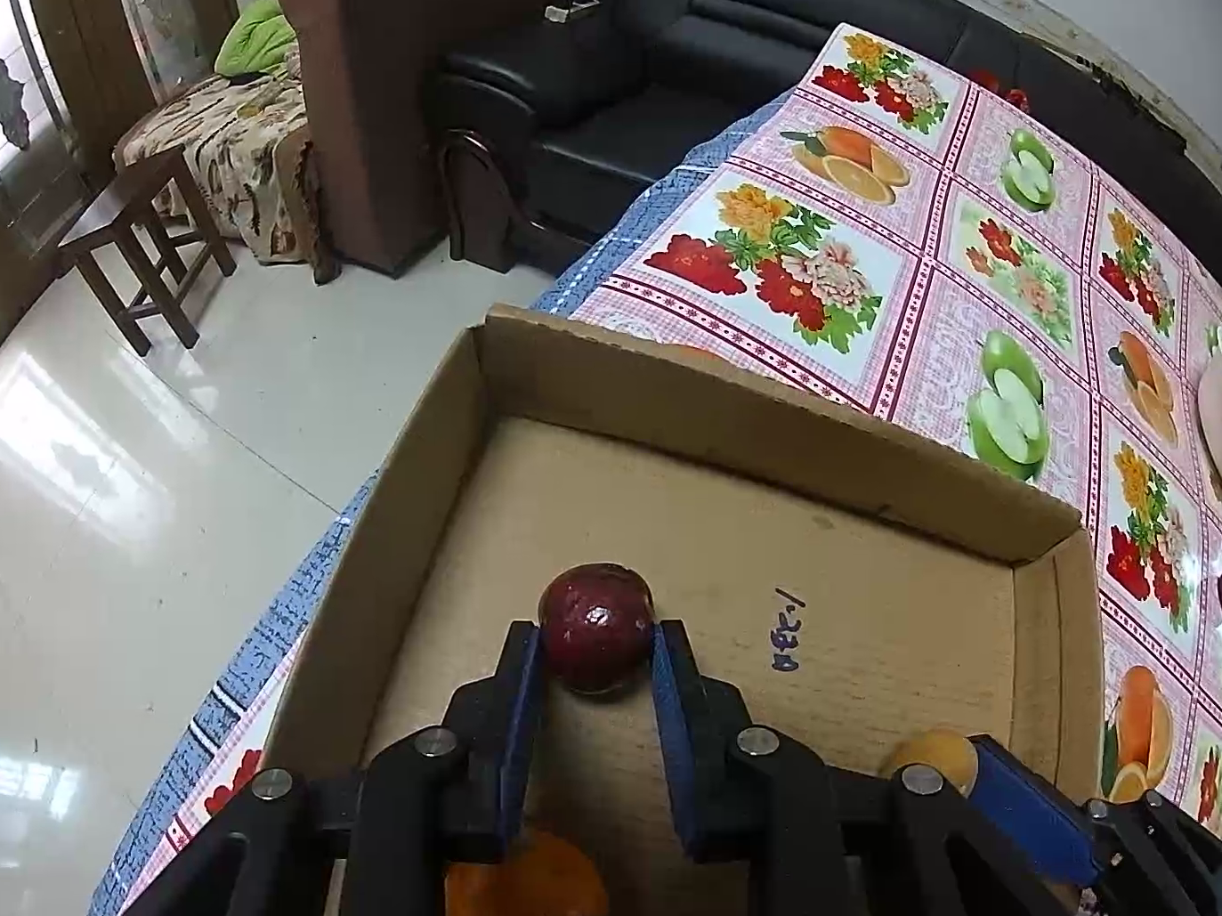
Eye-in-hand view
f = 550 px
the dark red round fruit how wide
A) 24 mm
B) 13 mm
A) 24 mm
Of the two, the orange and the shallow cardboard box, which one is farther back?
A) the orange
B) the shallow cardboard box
B) the shallow cardboard box
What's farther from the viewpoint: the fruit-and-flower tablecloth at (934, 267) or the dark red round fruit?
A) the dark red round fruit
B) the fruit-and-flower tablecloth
B) the fruit-and-flower tablecloth
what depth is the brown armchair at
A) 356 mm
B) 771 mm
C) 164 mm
B) 771 mm
